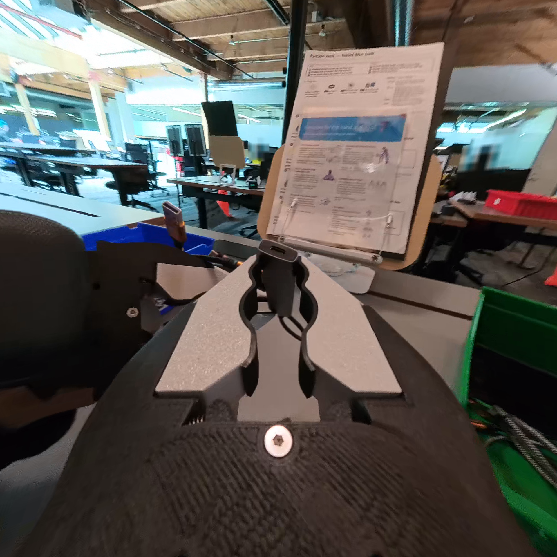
Input: Tell me the depth offset from pixel (330, 192) to pixel (458, 41).
[A] 271.9 in [B] 157.6 in [C] 91.3 in [D] 52.9 in
Output: B
Input: Is pixel (325, 297) further away from the camera than pixel (88, 317)?
[A] Yes [B] No
Output: B
Input: What's nearer the camera in this picture, pixel (309, 300) or pixel (191, 293)?
[A] pixel (191, 293) [B] pixel (309, 300)
Output: B
Input: how far away is pixel (325, 297) from pixel (145, 272)
[A] 7.5 in [B] 12.3 in [C] 4.6 in [D] 2.8 in
Output: C
Input: please estimate depth for pixel (145, 272)
[A] 12.4 in [B] 5.8 in
Output: B
Input: Judging from the image, how far is pixel (88, 317) from pixel (458, 41)?
[A] 502.9 in [B] 286.0 in [C] 162.6 in
Output: B
